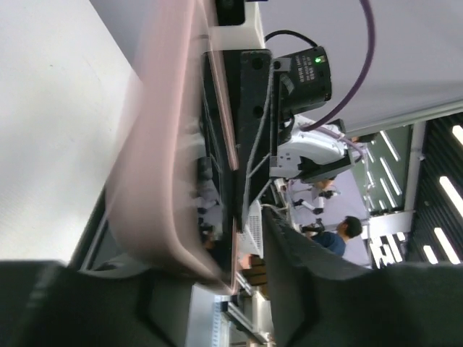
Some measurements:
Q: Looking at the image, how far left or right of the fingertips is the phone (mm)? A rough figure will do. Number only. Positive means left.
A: 14
